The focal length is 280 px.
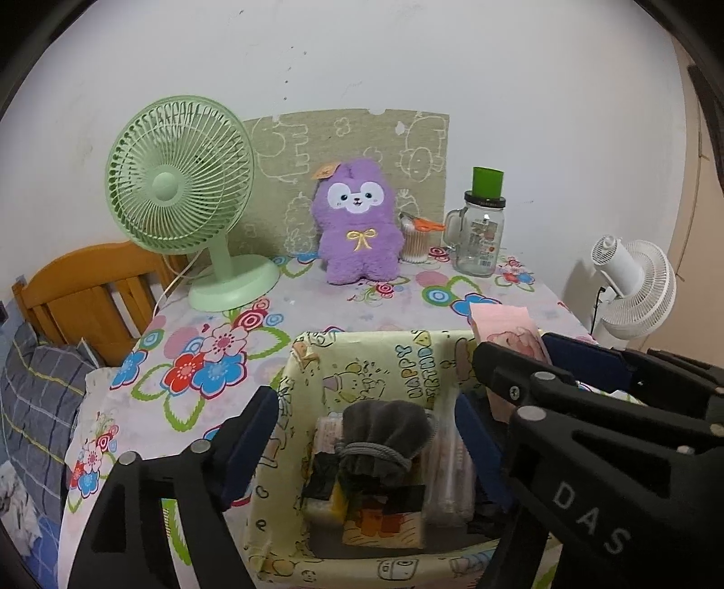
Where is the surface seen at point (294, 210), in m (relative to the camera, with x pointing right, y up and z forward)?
(-0.137, 0.209, 0.508)

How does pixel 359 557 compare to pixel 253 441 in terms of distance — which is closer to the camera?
pixel 253 441

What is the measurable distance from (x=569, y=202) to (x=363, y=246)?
57.0 cm

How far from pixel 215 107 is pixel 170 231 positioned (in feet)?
0.539

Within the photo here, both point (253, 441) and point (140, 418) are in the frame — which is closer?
point (253, 441)

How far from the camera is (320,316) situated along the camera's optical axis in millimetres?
385

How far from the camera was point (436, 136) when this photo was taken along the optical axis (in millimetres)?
443

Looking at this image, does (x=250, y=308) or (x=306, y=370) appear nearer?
(x=306, y=370)

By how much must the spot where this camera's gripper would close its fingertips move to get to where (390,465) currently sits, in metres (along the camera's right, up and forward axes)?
(0.014, -0.047, 0.006)

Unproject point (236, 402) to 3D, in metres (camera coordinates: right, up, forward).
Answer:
(-0.136, -0.091, 0.264)

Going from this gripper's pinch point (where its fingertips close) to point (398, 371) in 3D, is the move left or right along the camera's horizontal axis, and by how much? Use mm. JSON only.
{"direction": "right", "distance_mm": 26}

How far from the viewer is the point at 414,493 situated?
5.57 inches

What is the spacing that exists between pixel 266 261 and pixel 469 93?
1.706ft

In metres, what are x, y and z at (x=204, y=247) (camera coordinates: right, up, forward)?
(-0.224, 0.096, 0.335)

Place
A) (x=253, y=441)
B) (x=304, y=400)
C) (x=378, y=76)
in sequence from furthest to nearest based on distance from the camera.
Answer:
(x=378, y=76)
(x=304, y=400)
(x=253, y=441)

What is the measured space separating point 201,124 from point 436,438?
0.384 meters

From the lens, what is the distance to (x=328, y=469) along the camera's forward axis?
0.156 meters

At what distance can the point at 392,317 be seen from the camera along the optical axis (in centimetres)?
37.8

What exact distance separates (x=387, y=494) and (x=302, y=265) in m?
0.436

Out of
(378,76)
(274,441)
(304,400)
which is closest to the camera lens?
(274,441)

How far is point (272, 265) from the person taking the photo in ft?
1.582

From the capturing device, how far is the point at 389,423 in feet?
0.503

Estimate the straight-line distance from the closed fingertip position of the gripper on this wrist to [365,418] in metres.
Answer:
0.041

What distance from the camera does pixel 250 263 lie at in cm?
48.0

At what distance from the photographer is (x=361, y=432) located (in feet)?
0.505

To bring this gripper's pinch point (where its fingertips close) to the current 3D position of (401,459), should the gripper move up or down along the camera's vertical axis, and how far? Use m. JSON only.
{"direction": "down", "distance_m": 0.044}

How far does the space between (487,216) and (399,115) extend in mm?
250
